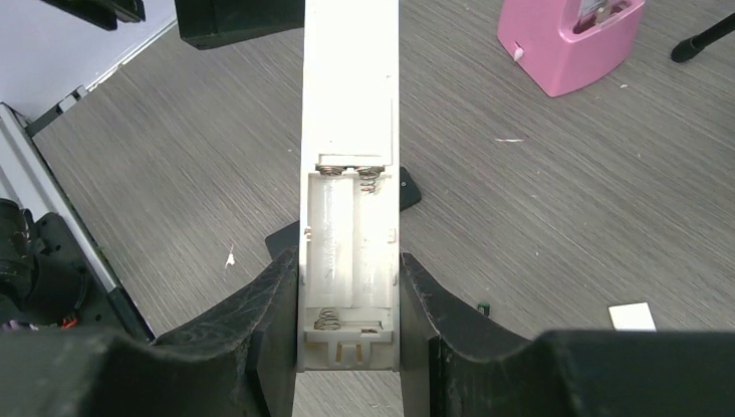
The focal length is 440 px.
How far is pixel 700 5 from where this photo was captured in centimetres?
44.7

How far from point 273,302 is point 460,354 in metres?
0.049

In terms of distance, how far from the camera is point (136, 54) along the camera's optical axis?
0.559 metres

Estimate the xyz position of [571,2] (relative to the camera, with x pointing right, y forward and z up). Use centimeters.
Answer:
(16.8, 36.1, 17.0)

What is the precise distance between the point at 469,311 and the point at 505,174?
33.8 centimetres

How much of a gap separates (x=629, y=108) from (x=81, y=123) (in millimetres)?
610

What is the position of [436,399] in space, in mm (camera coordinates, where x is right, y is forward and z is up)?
(12, 74, -33)

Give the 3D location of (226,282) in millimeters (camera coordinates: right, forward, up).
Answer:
(-135, 412, -71)

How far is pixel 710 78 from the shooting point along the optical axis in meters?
0.413

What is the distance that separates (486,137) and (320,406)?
0.948 ft

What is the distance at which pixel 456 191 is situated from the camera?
410mm

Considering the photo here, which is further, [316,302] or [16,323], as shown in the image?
[16,323]

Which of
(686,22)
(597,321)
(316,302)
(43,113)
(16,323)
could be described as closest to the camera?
(316,302)

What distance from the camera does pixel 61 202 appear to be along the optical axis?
1.571 ft

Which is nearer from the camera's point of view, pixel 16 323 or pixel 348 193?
pixel 348 193

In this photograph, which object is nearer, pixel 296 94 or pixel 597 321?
pixel 597 321

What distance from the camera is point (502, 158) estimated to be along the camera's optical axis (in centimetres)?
41.6

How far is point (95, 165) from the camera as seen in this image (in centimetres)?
49.5

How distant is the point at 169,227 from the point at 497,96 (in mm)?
363

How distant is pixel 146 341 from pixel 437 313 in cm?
39.4

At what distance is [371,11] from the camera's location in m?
0.134

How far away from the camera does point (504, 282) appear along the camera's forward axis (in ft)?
1.215

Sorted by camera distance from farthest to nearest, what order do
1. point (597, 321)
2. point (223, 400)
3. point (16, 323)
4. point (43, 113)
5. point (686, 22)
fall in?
point (43, 113) > point (686, 22) > point (16, 323) > point (597, 321) > point (223, 400)
